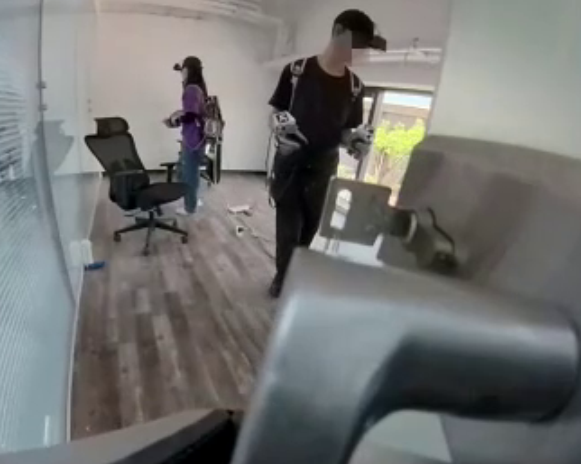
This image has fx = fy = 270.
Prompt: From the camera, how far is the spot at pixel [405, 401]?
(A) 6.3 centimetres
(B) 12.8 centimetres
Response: A

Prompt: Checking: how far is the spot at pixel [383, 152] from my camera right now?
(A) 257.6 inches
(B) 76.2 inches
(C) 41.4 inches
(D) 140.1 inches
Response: D

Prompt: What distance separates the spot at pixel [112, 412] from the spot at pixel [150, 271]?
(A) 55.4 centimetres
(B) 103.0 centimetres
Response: B

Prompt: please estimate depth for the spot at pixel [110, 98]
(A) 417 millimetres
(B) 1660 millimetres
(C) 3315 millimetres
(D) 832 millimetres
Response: C

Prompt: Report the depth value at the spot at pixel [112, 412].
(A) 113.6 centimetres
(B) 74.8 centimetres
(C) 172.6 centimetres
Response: B

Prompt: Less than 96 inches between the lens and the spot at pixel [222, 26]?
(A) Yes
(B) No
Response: B

